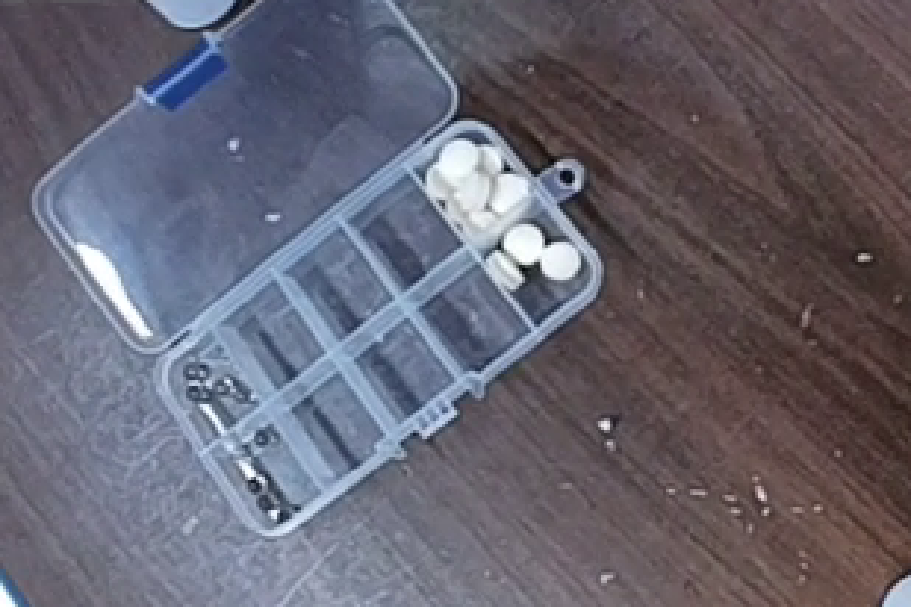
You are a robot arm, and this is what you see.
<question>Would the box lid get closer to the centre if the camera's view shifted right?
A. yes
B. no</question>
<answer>B.</answer>
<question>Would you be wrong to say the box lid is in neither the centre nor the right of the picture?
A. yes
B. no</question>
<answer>B.</answer>
